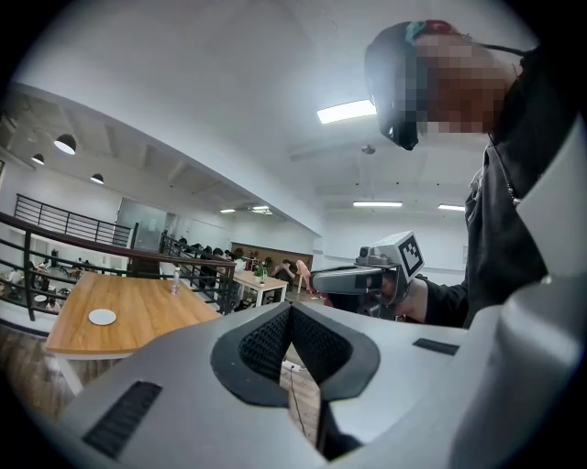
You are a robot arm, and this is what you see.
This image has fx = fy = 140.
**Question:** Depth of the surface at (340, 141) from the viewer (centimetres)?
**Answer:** 169.8cm or so.

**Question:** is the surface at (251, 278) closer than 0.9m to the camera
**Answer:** no

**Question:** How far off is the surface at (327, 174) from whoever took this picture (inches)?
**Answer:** I'd say 101.0in.

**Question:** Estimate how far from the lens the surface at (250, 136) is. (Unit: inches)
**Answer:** It's roughly 65.0in from the lens.

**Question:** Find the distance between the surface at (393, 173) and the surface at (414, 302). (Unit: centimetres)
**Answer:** Close to 274.7cm.

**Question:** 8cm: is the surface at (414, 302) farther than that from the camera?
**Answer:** yes

